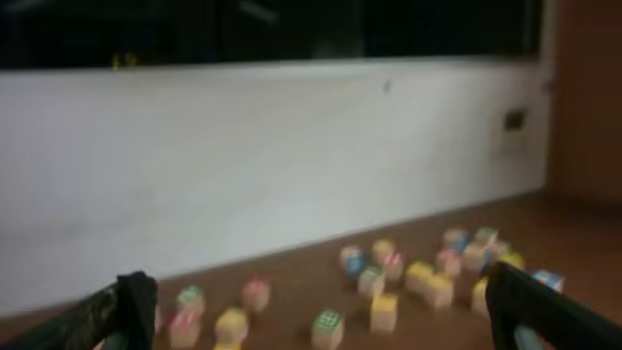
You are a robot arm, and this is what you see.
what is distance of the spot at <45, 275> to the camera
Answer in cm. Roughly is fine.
54 cm
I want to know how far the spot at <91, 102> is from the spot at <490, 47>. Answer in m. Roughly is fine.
0.95 m
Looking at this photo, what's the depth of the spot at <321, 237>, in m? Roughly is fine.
0.74 m
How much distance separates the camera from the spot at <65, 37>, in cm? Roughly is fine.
50 cm
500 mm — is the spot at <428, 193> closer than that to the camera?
no
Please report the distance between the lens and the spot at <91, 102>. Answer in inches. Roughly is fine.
21 in
